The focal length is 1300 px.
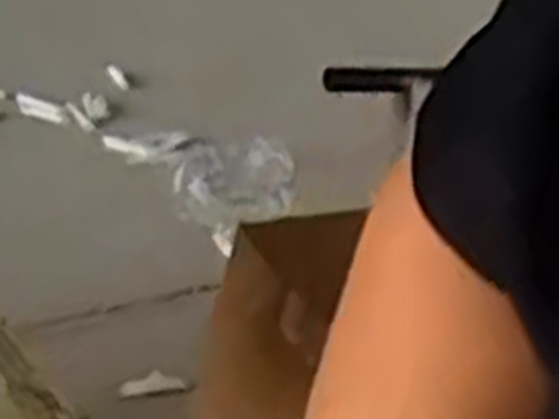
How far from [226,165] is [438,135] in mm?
2235

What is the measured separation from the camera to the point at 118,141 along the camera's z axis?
2.611 m

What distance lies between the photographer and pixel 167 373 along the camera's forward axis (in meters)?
2.091

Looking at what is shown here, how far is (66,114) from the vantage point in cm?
264.7

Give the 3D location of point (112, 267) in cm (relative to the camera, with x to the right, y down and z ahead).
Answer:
(-28.9, 10.0, 223.6)

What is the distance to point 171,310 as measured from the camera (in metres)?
2.214

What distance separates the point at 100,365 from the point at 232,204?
0.600 m

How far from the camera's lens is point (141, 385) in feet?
6.676

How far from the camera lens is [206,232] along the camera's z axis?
8.008 ft

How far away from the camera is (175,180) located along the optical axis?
2.541 metres

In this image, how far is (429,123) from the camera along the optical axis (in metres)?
0.393

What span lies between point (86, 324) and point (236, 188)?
1.938 ft

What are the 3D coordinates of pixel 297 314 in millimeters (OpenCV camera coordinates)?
(18, 109, 1351)

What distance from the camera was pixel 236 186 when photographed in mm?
2567

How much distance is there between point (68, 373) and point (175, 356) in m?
0.212

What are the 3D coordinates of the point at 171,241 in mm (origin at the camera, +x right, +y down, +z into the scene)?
(-198, 58, 2366)
